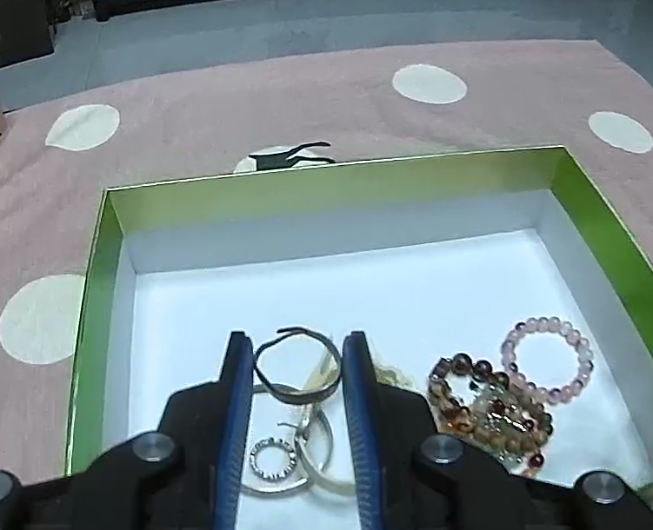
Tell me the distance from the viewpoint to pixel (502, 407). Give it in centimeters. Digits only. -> 25.7
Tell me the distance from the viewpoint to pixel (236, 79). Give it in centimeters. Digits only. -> 47.4
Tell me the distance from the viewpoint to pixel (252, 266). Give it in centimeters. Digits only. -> 32.6
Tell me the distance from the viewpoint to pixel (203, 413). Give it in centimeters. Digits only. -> 9.4
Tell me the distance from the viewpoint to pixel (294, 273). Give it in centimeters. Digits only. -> 32.4
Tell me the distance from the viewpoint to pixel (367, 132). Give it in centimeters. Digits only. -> 42.7
